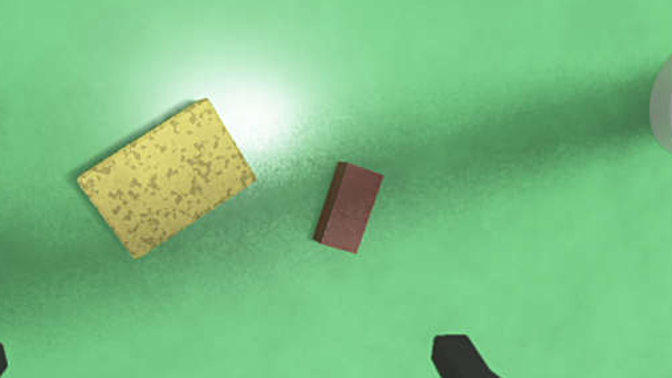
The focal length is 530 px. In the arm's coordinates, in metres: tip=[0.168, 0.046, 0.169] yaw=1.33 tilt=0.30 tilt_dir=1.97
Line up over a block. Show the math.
Block: pixel (347, 207)
Spot straight below the gripper: (162, 215)
Gap right in the image ≈ 0.125 m
Gap up in the image ≈ -0.003 m
Image right, in the arm's axes = (cos(yaw), sin(yaw)) = (cos(1.33), sin(1.33)) = (0.238, 0.971)
Image up, in the arm's axes = (-sin(yaw), cos(yaw)) = (-0.971, 0.238)
Move = gap right · image right + gap up · image up = 0.125 · (0.238, 0.971) + (-0.003) · (-0.971, 0.238) = (0.033, 0.121) m
Goal = tip + move = (0.168, 0.046) + (0.033, 0.121) = (0.201, 0.167) m
Length of the move = √(0.033² + 0.121²) = 0.125 m
Lined up before the move (within 0.02 m)? 0.125 ≥ 0.02, so no
